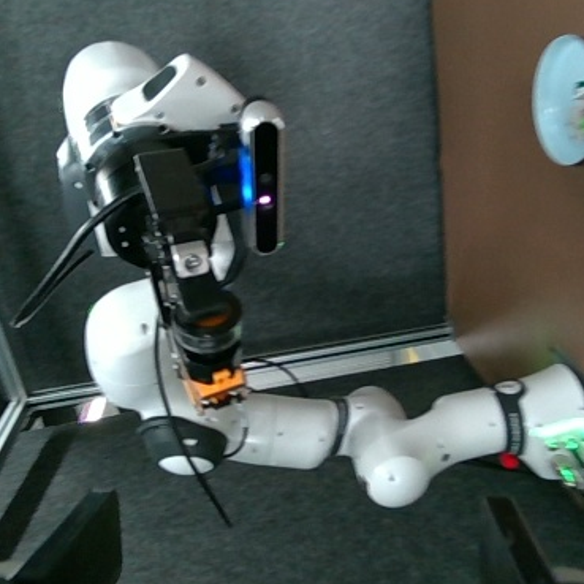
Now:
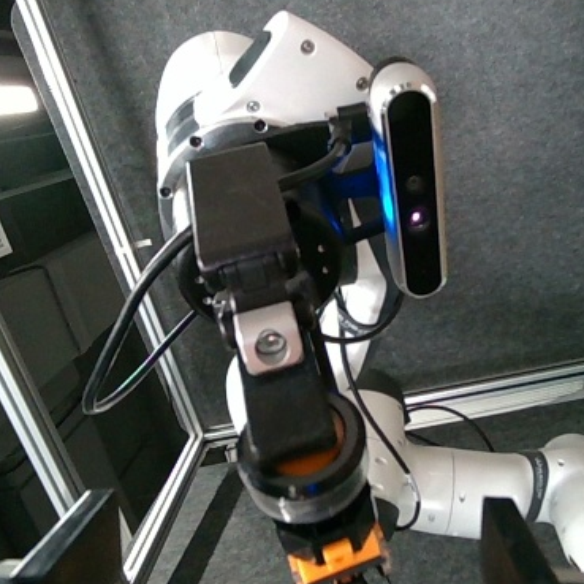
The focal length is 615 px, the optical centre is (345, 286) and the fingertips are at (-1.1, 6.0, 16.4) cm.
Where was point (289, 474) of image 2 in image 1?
[203, 326]
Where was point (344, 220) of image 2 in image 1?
[211, 199]
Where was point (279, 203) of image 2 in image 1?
[197, 186]
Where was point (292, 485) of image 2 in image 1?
[204, 331]
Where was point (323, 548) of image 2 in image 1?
[214, 372]
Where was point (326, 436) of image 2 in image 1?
[223, 308]
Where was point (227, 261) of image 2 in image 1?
[169, 216]
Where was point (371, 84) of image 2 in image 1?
[241, 112]
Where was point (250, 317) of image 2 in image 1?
[181, 247]
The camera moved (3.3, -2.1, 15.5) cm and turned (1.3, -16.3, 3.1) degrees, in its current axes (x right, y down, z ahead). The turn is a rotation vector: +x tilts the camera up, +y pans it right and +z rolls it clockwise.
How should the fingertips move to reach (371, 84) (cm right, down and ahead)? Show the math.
Same point in image 1: (241, 112)
Lens distortion: small
Without the rotation = (241, 112) rotated by (-1.3, 16.3, -3.1) degrees = (409, 130)
Disparity in y = 130 - 84 = 46 px
Pixels from centre = 130 - 286 = -156 px
Depth = (focal length * move down - pixels from centre * move ahead) / disparity = (615 * (-2.1) - (-156) * 15.5) / 46 = (-1291.5 - (-2418)) / 46 = 1126.5 / 46 = 24.5 cm
Right of the camera = (x - centre x) * depth / focal length = (371 - 345) * 24.5 / 615 = 1.0 cm
Down from the camera = (y - centre y) * depth / focal length = (84 - 286) * 24.5 / 615 = -8.0 cm
From the fingertips = (right, down, depth) - fingertips = (1.0, -8.0, 24.5) - (-1.1, 6.0, 16.4) = (2.1, -14.0, 8.1) cm
Between the fingers? no
